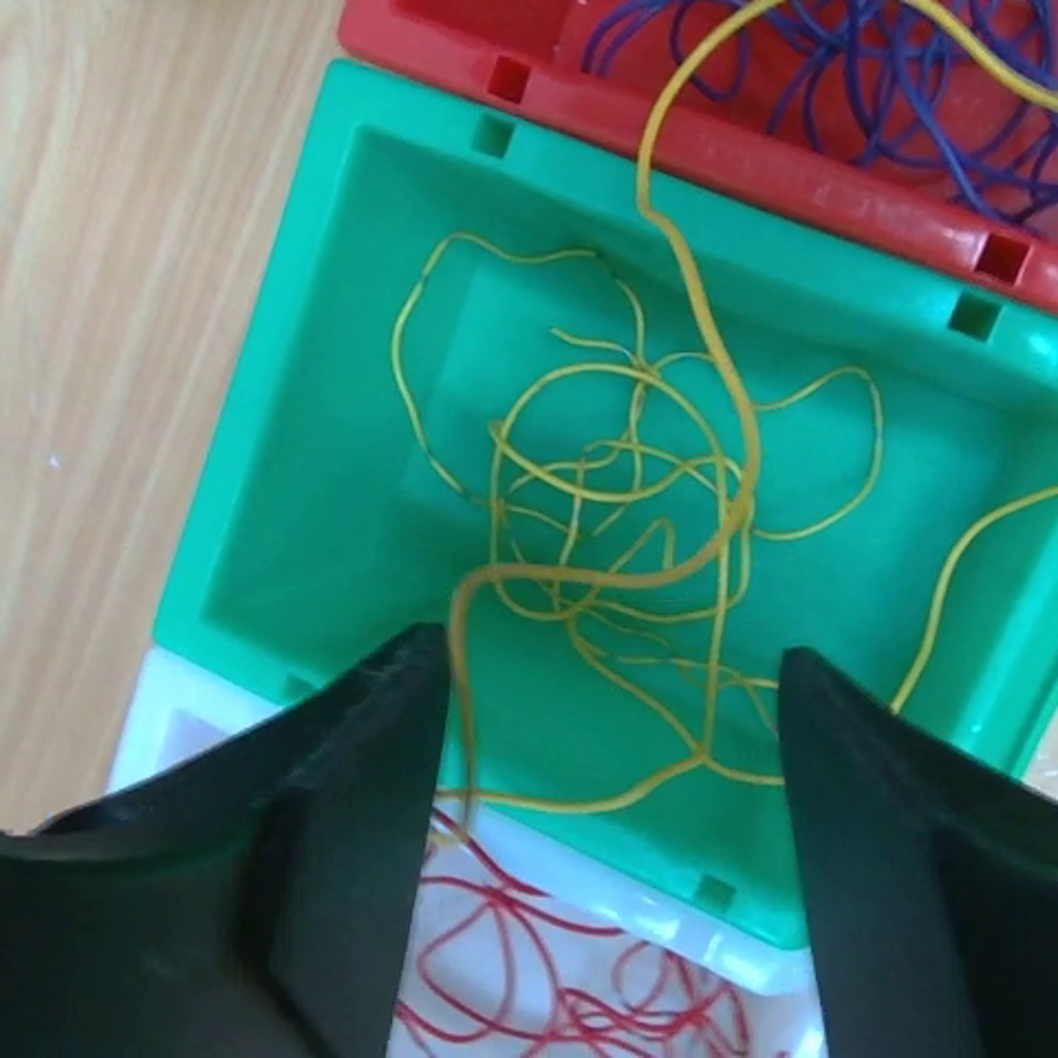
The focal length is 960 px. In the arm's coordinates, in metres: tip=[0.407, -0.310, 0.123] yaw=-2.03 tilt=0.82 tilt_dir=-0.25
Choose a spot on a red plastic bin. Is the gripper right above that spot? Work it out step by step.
Red plastic bin: pixel (492, 49)
Going straight down, the gripper lands at: (702, 582)
Error right in the picture: about -0.027 m
Error up in the picture: about 0.103 m
Picture right, in the arm's axes = (cos(yaw), sin(yaw)) = (cos(-2.03), sin(-2.03)) = (-0.443, -0.896)
Picture up, in the arm's axes = (-sin(yaw), cos(yaw)) = (0.896, -0.443)
Move = error right * picture right + error up * picture up = -0.027 * (-0.443, -0.896) + 0.103 * (0.896, -0.443) = (0.104, -0.021) m
New position = tip + move = (0.407, -0.310) + (0.104, -0.021) = (0.511, -0.331) m
Length of the move = sqrt(0.104^2 + (-0.021)^2) = 0.106 m
Lined up (within 0.02 m)? 0.106 >= 0.02, so no
